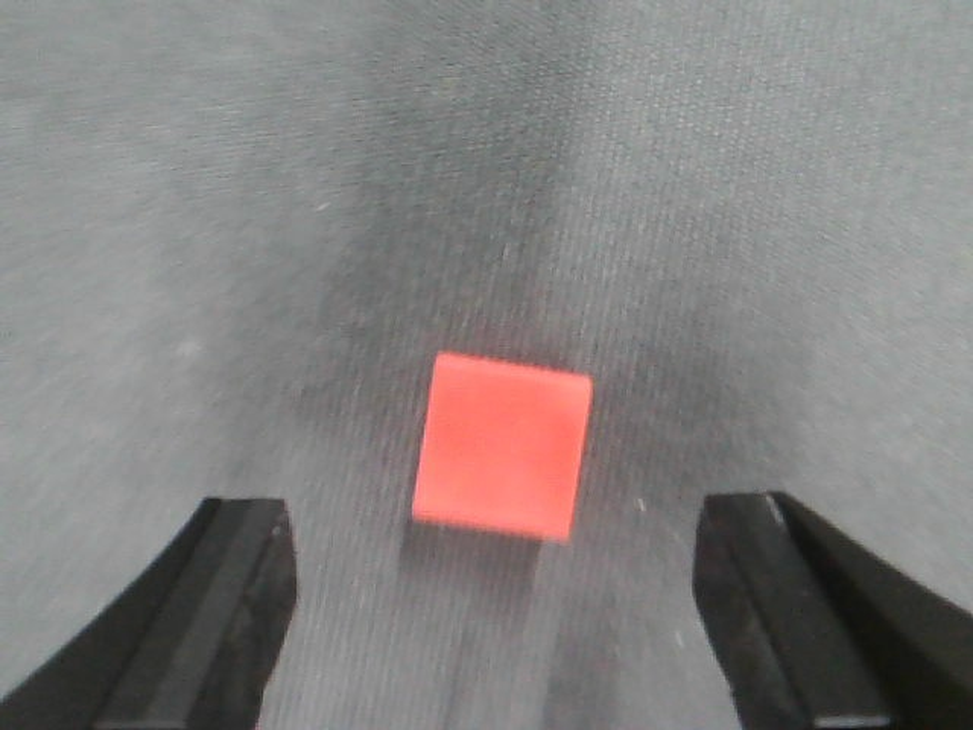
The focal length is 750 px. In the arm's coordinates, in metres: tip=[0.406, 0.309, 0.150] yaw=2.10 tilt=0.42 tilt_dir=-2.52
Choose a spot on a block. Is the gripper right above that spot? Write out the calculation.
Block: at (502, 444)
Where the gripper would land: (491, 488)
Gap right in the image ~ 0.002 m
Gap up in the image ~ 0.009 m
Image right, in the arm's axes = (cos(yaw), sin(yaw)) = (cos(2.10), sin(2.10)) = (-0.505, 0.863)
Image up, in the arm's axes = (-sin(yaw), cos(yaw)) = (-0.863, -0.505)
Move = gap right * image right + gap up * image up = 0.002 * (-0.505, 0.863) + 0.009 * (-0.863, -0.505) = (-0.009, -0.003) m
Target = tip + move = (0.406, 0.309) + (-0.009, -0.003) = (0.397, 0.306) m
Distance to move = sqrt((-0.009)**2 + (-0.003)**2) = 0.009 m
Lined up (within 0.02 m)? 0.009 < 0.02, so yes
